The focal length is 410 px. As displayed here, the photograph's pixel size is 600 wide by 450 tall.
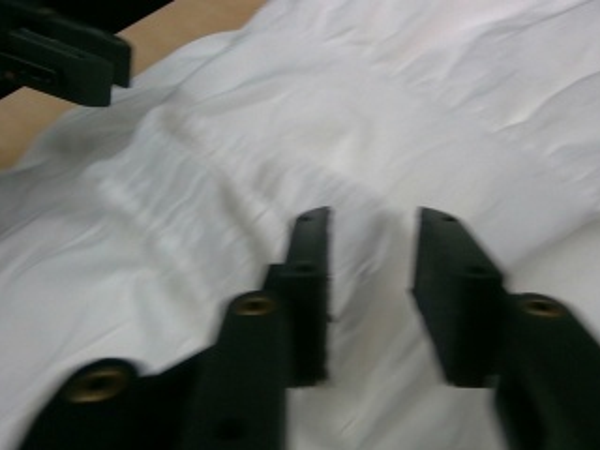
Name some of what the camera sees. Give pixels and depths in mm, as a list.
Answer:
- white fabric (546, 113): 233 mm

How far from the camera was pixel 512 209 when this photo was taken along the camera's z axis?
199 millimetres

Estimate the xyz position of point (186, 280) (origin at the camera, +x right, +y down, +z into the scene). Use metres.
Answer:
(-0.059, 0.029, 0.221)

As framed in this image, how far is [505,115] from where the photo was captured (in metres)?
0.24

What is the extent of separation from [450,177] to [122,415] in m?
0.20

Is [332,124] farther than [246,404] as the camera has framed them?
Yes

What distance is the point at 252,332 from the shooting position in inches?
2.49

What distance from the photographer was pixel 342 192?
0.747 ft

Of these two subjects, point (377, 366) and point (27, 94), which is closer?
point (377, 366)

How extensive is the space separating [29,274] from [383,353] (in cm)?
21.5

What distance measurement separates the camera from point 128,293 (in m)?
0.23

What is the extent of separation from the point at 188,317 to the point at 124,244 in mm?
73

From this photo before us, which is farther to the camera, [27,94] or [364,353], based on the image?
[27,94]

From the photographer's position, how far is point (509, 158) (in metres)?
0.22

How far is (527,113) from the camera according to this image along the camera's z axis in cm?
23.7

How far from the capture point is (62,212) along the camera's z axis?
0.28 metres

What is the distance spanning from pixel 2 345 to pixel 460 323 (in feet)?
0.83

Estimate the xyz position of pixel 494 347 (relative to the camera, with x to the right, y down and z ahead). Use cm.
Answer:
(3.6, 2.3, 7.2)
